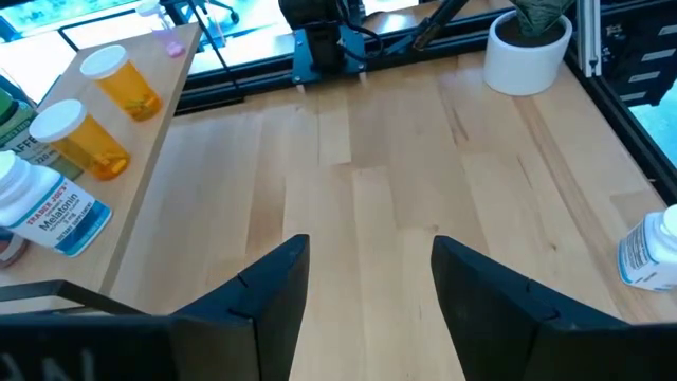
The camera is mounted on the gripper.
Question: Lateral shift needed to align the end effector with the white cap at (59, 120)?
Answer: Left by 24.4 centimeters

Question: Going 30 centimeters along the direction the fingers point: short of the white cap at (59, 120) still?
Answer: Nope

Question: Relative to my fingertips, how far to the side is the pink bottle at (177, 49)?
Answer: Left by 21.9 centimeters

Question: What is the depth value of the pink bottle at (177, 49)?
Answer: ~43.0 centimeters

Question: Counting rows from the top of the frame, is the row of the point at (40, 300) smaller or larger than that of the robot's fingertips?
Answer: Larger

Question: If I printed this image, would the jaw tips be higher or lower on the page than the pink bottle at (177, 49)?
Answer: Lower

